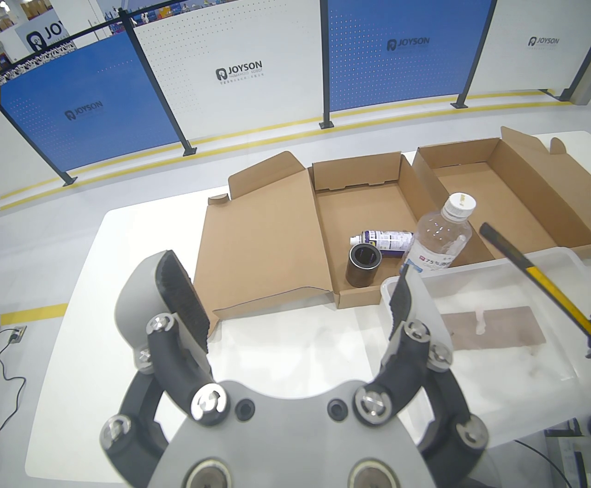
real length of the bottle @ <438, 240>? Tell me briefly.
The estimate for the length of the bottle @ <438, 240> is 0.112 m.

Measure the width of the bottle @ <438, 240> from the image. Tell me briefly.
The estimated width of the bottle @ <438, 240> is 0.065 m.

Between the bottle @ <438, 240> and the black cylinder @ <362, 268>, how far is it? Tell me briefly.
The direct distance between the black cylinder @ <362, 268> and the bottle @ <438, 240> works out to 0.109 m.

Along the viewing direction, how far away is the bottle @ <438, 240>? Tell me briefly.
The z-distance from the camera to the bottle @ <438, 240> is 0.281 m.

